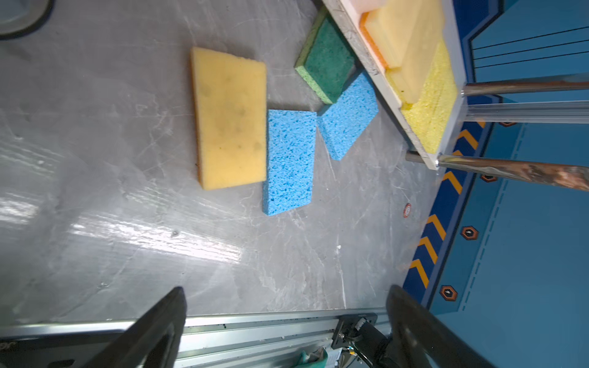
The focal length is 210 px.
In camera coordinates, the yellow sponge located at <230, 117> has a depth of 19.8 centimeters.
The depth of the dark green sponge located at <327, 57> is 25.5 centimeters.
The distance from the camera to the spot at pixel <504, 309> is 57.9 centimeters.
